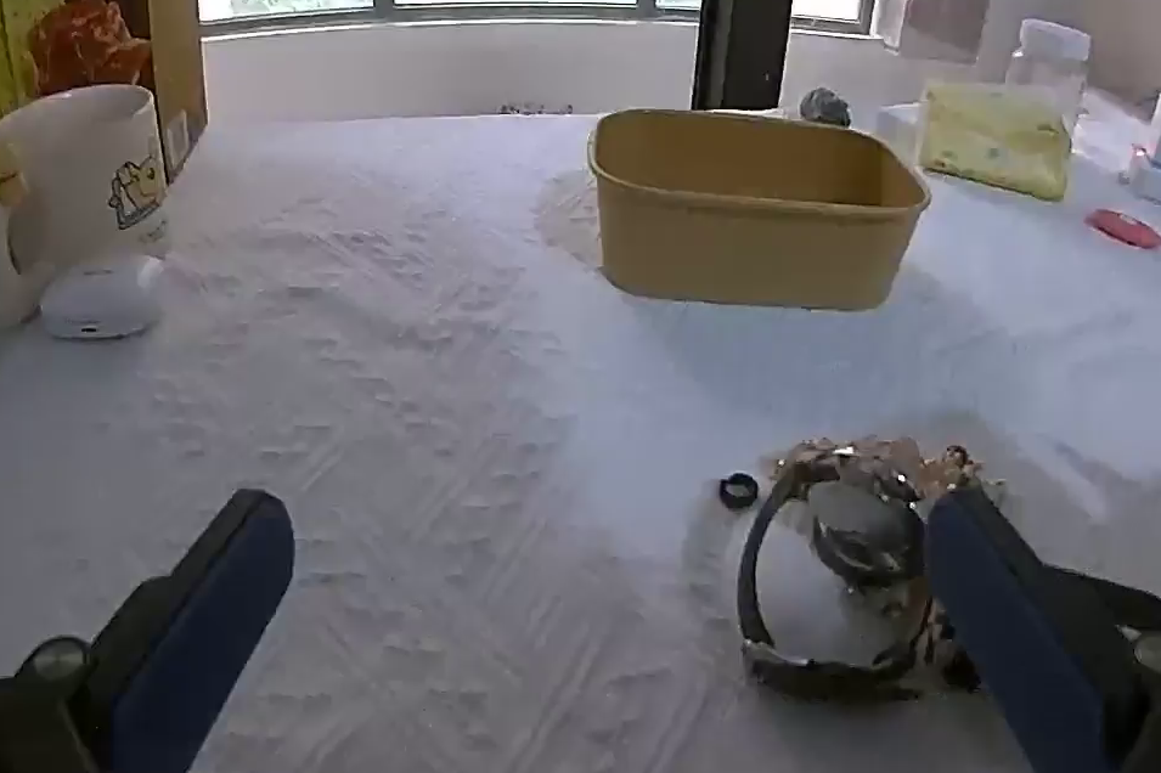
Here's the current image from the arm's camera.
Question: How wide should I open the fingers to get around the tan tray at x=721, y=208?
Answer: Best guess: 5.7 inches.

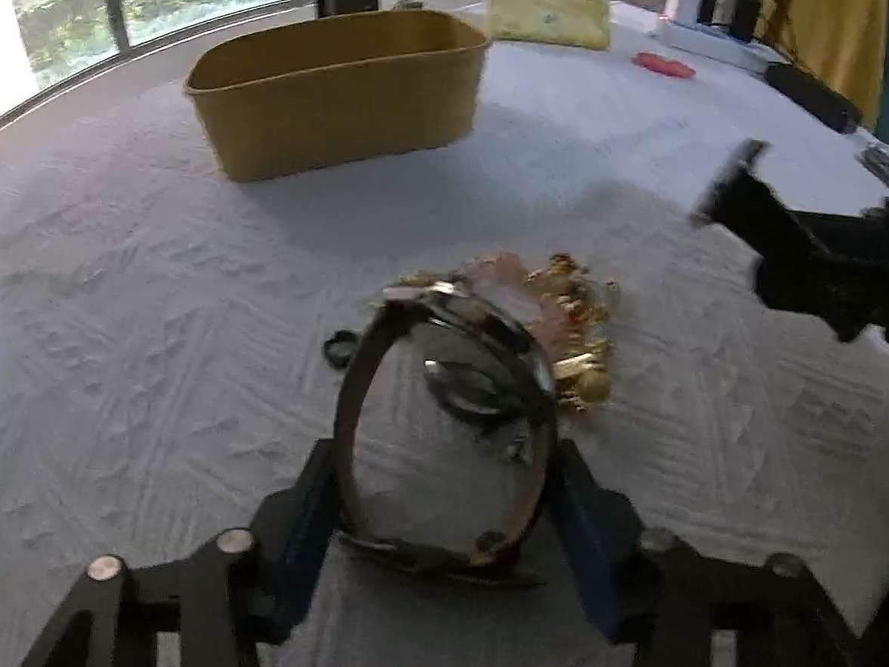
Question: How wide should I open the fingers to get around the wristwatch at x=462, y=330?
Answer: Best guess: 2.1 inches.

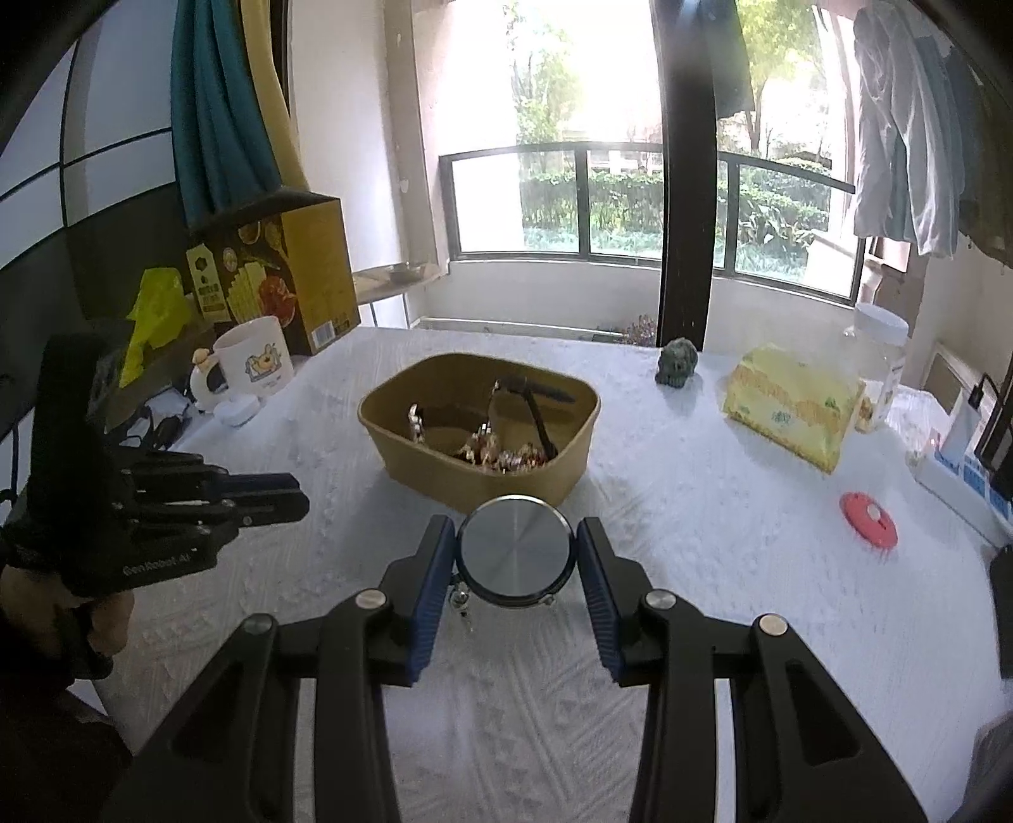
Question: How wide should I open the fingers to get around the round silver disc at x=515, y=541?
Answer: Best guess: 1.3 inches.

